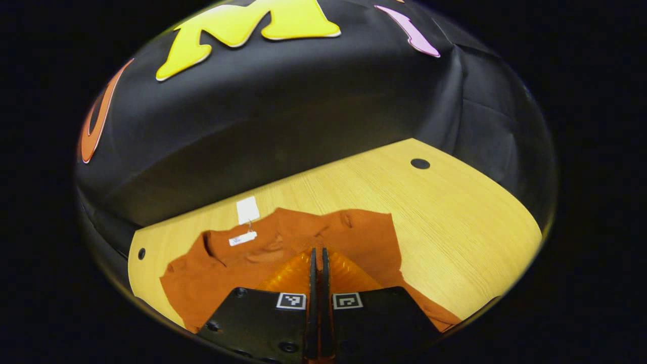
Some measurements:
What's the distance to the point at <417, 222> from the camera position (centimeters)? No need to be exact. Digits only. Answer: 23
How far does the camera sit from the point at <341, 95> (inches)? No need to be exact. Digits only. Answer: 11
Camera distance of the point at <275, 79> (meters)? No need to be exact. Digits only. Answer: 0.20
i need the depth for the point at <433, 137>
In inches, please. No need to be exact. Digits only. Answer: 19
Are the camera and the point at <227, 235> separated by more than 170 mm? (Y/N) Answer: Y
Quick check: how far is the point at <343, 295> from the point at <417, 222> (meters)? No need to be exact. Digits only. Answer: 0.22
